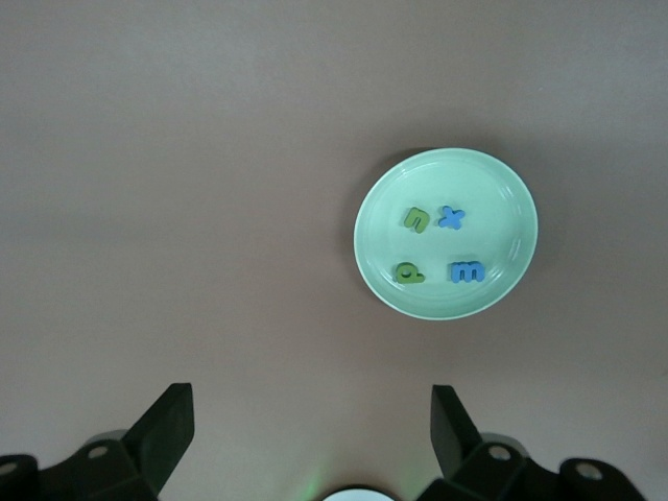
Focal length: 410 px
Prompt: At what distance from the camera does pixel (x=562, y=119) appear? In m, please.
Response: 0.421 metres

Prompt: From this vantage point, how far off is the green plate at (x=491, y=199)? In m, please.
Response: 0.450 metres

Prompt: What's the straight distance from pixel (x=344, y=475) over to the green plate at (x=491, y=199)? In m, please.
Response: 0.459 metres

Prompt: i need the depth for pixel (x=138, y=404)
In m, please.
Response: 0.580 metres

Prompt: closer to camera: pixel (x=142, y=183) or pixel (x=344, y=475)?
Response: pixel (x=142, y=183)

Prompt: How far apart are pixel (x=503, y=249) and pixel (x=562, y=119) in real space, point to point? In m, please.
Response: 0.151 metres

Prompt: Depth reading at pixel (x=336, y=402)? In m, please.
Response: 0.564 metres

